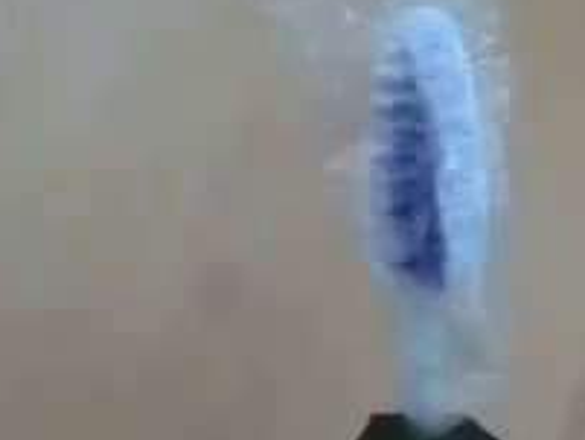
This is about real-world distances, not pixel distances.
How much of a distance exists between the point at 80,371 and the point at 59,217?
2.3 cm

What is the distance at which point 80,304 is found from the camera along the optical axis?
13.7 cm

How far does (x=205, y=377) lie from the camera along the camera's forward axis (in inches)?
5.49

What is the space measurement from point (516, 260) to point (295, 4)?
55 mm

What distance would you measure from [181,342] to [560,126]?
7.5 cm

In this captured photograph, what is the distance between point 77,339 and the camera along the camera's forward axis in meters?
0.136

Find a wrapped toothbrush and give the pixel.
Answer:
(417,187)

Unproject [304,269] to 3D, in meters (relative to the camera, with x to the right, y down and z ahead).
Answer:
(0.002, 0.008, 0.147)

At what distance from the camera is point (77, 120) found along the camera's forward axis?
142 millimetres

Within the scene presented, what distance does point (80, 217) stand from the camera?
0.458ft

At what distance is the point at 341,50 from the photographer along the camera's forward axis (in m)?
0.155

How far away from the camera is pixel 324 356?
0.475 feet

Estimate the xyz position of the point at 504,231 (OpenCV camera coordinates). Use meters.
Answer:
(0.035, 0.002, 0.156)

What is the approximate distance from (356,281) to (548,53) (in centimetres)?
5.5

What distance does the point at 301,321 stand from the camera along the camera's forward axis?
145 mm
